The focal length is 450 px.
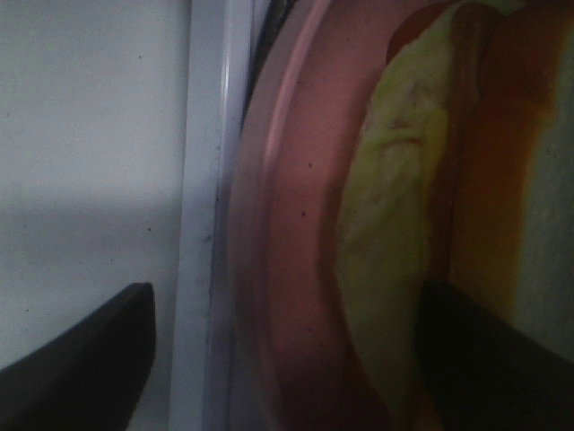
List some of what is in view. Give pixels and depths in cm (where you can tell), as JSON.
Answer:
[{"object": "sandwich", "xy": [394, 224], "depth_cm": 12.5}, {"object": "round pink plate", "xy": [287, 180]}]

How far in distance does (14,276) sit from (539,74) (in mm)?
166

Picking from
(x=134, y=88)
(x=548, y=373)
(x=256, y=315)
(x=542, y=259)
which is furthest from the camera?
(x=134, y=88)

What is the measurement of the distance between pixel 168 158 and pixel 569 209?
5.08 inches

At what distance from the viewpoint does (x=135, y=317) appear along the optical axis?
0.339 feet

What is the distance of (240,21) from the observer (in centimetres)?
12.5

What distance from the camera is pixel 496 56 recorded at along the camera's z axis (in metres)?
0.128

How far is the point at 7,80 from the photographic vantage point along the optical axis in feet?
0.455

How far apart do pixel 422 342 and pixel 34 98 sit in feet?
0.449

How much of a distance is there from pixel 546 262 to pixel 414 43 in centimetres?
6.9

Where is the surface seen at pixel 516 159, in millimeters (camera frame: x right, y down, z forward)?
(60, -10, 117)

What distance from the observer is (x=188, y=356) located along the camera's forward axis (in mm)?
143

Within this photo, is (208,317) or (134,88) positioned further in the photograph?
(134,88)

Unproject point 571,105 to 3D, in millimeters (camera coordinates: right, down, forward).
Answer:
(71, -23, 113)

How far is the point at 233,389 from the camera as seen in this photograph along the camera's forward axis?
0.140 metres

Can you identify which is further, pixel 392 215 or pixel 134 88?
pixel 134 88

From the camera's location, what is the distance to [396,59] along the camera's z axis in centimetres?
12.9

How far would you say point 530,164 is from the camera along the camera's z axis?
116 millimetres
